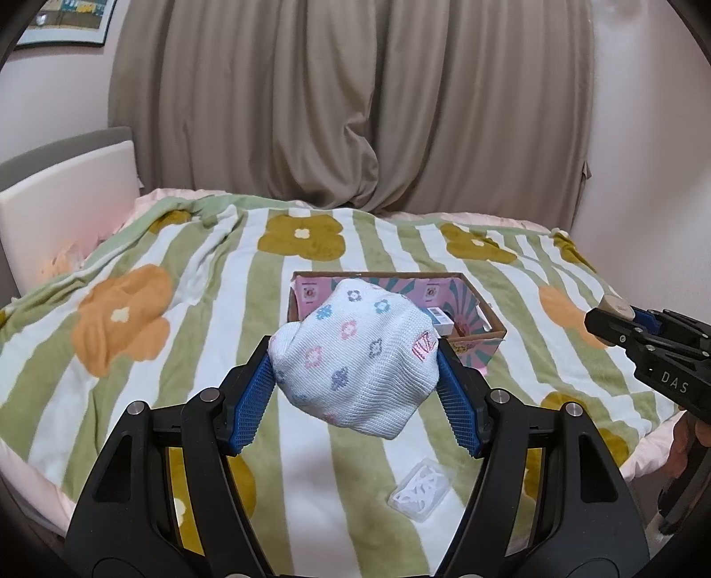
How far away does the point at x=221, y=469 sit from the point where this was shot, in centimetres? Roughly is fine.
Approx. 5 centimetres
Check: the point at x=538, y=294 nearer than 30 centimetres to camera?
No
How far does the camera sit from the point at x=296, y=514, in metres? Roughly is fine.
Approx. 0.24 metres
